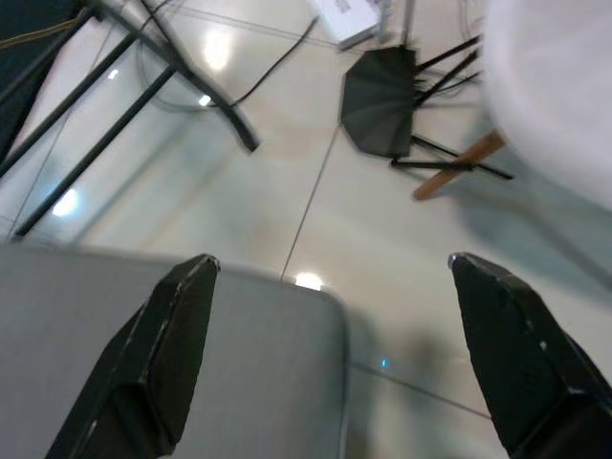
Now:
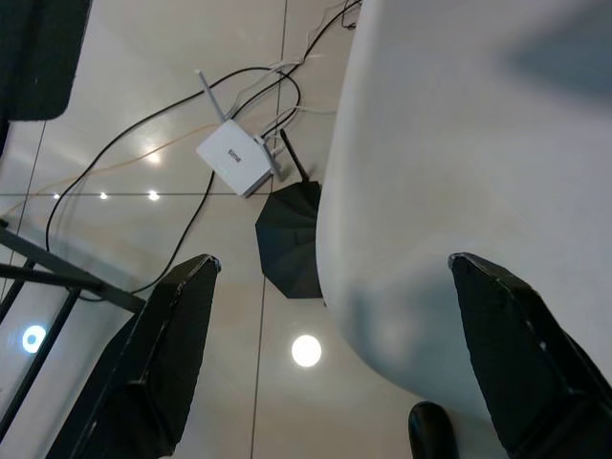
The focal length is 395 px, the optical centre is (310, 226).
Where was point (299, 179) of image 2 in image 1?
[397, 45]
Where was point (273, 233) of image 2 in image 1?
[359, 86]
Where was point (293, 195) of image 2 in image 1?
[389, 56]
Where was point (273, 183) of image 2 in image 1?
[370, 43]
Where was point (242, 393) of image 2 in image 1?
[288, 220]
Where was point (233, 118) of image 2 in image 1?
out of view
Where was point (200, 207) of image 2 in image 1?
[294, 47]
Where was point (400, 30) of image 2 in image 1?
out of view
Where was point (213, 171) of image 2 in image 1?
[316, 16]
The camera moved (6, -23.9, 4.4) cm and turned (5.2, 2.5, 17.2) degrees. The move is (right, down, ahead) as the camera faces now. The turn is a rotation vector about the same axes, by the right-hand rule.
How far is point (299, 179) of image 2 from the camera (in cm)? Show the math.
Same point in image 1: (397, 45)
Lens distortion: small
With the camera's turn undone = (397, 45) rotated by (-5.2, -2.5, -17.2) degrees = (327, 73)
Disparity in y = 73 - 179 = -106 px
Pixels from centre = 73 - 226 = -153 px
Depth = (focal length * move down - pixels from centre * move ahead) / disparity = (395 * (-23.9) - (-153) * 4.4) / (-106) = (-9440.5 - (-673.2)) / (-106) = -8767.3 / (-106) = 82.7 cm
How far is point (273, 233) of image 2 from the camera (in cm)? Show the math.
Same point in image 1: (359, 86)
Lens distortion: small
With the camera's turn undone = (359, 86) rotated by (-5.2, -2.5, -17.2) degrees = (304, 120)
Disparity in y = 120 - 233 = -113 px
Pixels from centre = 120 - 226 = -106 px
Depth = (focal length * move down - pixels from centre * move ahead) / disparity = (395 * (-23.9) - (-106) * 4.4) / (-113) = (-9440.5 - (-466.4)) / (-113) = -8974.1 / (-113) = 79.4 cm
